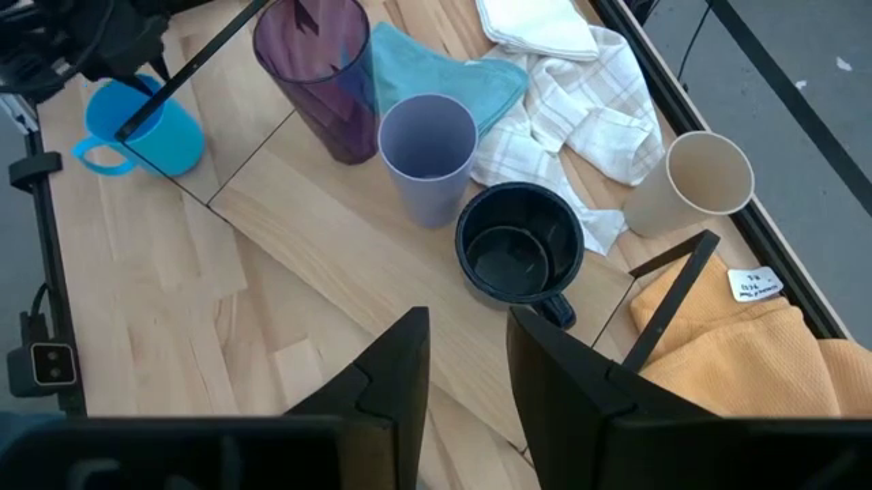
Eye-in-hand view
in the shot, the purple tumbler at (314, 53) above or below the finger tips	Above.
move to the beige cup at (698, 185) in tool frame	25.6 cm to the right / 4.1 cm down / 34.2 cm forward.
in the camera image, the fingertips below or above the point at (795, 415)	Above.
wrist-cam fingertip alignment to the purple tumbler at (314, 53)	11.7 cm to the left / 8.0 cm up.
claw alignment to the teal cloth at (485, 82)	4.7 cm to the right / 5.6 cm up.
